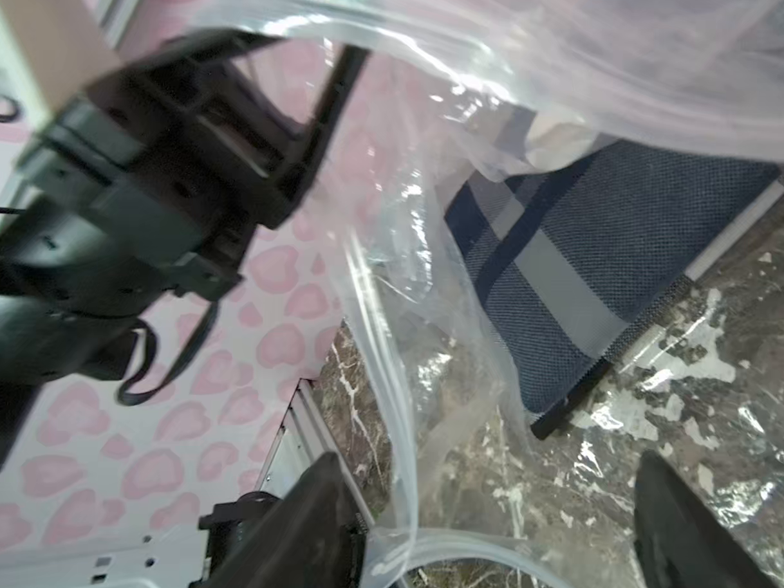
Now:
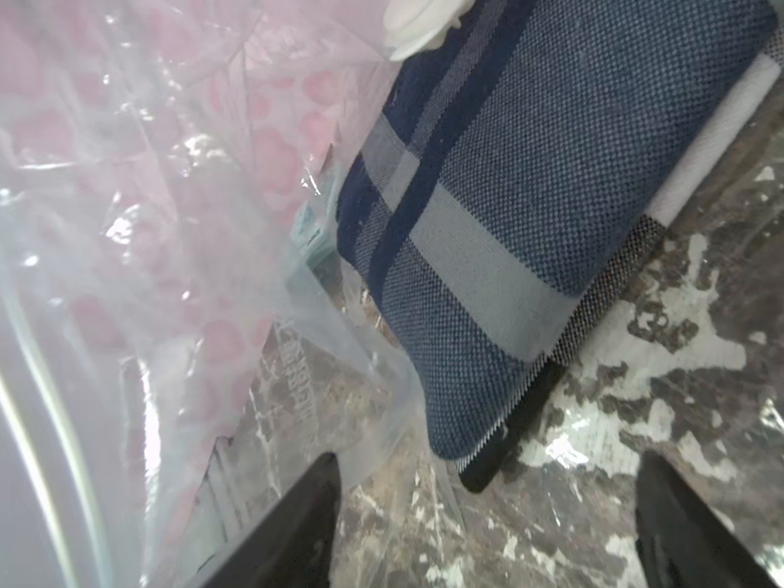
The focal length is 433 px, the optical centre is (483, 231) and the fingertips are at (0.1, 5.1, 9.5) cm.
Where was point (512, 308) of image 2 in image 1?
[589, 324]
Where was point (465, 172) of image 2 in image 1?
[561, 227]
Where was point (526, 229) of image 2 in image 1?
[602, 276]
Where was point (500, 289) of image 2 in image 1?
[581, 310]
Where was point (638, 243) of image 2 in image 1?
[673, 289]
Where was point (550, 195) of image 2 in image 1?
[621, 256]
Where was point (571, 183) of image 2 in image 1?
[635, 252]
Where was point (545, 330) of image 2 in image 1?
[607, 341]
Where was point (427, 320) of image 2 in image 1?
[526, 321]
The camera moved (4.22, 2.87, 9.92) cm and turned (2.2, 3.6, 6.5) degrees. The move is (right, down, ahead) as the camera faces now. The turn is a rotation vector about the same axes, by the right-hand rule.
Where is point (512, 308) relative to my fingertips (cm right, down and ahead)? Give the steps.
Match in image 1: (589, 324)
Lens distortion: small
Corrected for the turn = (589, 324) rotated by (-2.2, -3.6, -6.5) degrees = (572, 329)
Shift in x = 572 - 512 = 60 px
Pixels from centre = 572 - 483 = 89 px
Depth = (focal length · move right - pixels from centre · move ahead) / shift = (433 · 4.22 - 89 · 9.92) / 60 = (1827.26 - 882.88) / 60 = 944.38 / 60 = 15.7 cm
Right of the camera ≈ 1.1 cm
Down from the camera ≈ 2.6 cm
From the fingertips = (right, down, depth) - fingertips = (1.1, 2.6, 15.7) - (0.1, 5.1, 9.5) = (1.0, -2.5, 6.2) cm
Is that point where the fingertips would close? no
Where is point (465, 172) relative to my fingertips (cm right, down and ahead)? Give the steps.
Match in image 1: (561, 227)
Lens distortion: small
Corrected for the turn = (561, 227) rotated by (-2.2, -3.6, -6.5) degrees = (533, 236)
Shift in x = 533 - 465 = 68 px
Pixels from centre = 533 - 483 = 50 px
Depth = (focal length · move right - pixels from centre · move ahead) / shift = (433 · 4.22 - 50 · 9.92) / 68 = (1827.26 - 496) / 68 = 1331.26 / 68 = 19.6 cm
Right of the camera ≈ -0.8 cm
Down from the camera ≈ -2.5 cm
From the fingertips = (right, down, depth) - fingertips = (-0.8, -2.5, 19.6) - (0.1, 5.1, 9.5) = (-0.9, -7.6, 10.1) cm
Is that point where the fingertips would close? no
